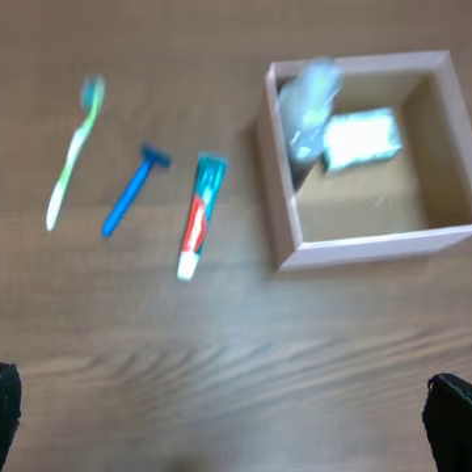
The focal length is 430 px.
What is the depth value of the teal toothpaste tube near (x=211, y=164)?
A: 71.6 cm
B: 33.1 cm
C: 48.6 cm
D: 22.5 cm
C
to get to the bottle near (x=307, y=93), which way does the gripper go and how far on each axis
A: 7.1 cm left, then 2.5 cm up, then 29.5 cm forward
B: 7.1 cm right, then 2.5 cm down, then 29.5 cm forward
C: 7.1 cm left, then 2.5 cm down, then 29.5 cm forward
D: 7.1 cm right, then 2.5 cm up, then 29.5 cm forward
D
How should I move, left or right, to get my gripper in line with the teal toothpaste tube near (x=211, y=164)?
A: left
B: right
A
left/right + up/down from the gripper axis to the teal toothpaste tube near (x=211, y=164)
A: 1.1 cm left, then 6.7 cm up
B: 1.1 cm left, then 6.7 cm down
B
